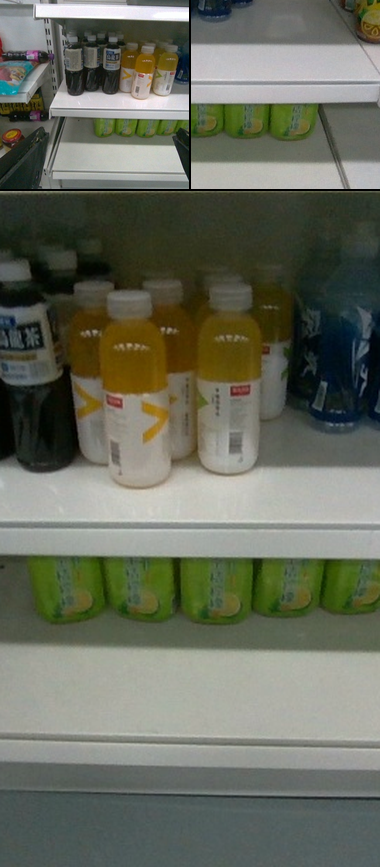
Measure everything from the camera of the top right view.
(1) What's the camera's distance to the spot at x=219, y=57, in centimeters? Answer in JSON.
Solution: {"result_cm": 59.0}
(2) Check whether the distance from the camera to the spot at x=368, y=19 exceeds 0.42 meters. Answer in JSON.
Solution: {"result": true}
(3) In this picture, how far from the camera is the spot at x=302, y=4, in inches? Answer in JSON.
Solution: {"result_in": 31.4}
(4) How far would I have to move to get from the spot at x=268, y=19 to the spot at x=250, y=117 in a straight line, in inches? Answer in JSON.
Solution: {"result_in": 8.3}
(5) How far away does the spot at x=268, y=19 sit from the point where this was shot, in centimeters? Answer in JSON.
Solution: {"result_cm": 72.4}
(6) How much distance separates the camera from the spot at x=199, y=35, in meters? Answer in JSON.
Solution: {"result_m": 0.645}
